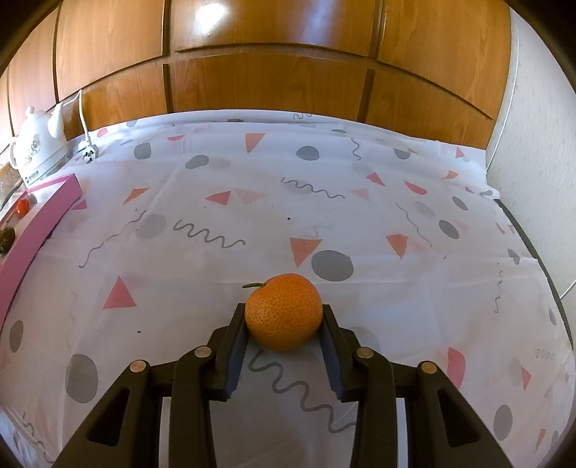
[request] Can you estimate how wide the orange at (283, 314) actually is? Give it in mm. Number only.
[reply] 37
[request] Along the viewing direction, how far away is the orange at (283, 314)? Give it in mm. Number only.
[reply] 93
